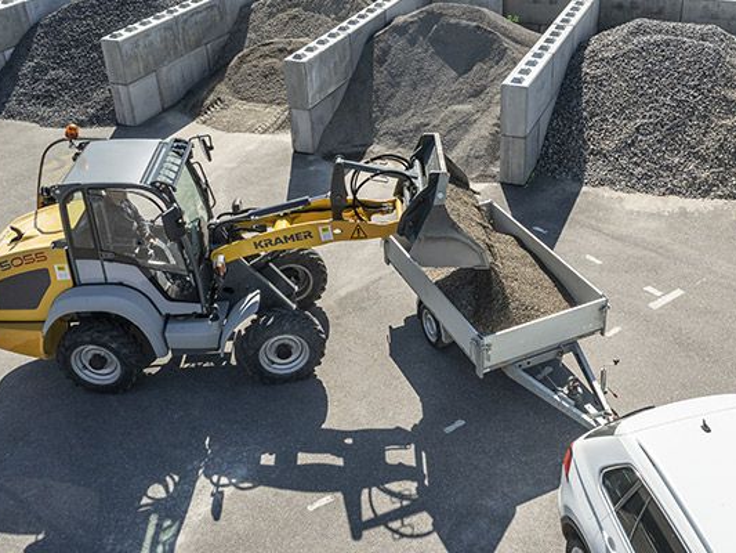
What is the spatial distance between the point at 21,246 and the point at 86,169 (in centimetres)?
121

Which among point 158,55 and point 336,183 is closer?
point 336,183

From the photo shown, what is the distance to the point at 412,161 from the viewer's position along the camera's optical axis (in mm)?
9869

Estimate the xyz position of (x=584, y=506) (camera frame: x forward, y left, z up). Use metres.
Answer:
(6.64, -1.69, -1.80)

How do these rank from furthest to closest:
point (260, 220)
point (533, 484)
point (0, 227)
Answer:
point (0, 227) > point (260, 220) > point (533, 484)

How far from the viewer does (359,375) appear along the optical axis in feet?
32.4

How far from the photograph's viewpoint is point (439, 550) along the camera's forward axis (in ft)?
25.0

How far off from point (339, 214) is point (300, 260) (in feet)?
4.84

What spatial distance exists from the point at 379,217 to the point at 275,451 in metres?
2.85

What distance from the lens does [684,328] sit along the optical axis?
10.3 meters

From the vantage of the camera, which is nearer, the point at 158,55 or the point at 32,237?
the point at 32,237

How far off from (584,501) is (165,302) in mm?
4966

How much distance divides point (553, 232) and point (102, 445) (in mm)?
6945

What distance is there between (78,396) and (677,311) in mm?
7285

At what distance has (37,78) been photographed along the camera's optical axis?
18.3 metres

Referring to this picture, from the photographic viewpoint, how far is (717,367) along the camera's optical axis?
9.68 m

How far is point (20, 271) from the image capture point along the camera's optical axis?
30.1ft

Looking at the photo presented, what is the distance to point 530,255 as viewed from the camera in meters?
10.1

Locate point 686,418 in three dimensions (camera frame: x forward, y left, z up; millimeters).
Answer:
(6656, -2501, -1110)

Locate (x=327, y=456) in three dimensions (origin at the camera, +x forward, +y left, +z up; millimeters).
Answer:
(8749, 410, -1846)

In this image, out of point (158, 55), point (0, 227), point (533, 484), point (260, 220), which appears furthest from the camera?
point (158, 55)

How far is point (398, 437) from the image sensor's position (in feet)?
29.3
